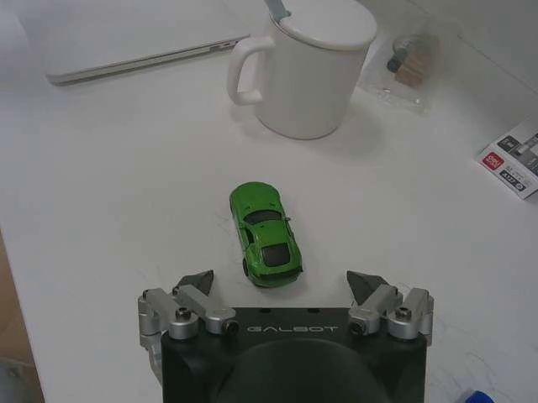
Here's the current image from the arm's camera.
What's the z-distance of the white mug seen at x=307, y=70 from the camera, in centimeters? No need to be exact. 25 cm.
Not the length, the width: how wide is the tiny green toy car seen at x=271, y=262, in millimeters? 35 mm.
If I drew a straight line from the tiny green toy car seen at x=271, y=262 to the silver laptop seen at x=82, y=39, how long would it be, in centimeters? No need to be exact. 29 cm.
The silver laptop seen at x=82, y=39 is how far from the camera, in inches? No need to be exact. 13 in.
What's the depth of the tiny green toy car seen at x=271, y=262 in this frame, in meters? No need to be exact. 0.21 m.
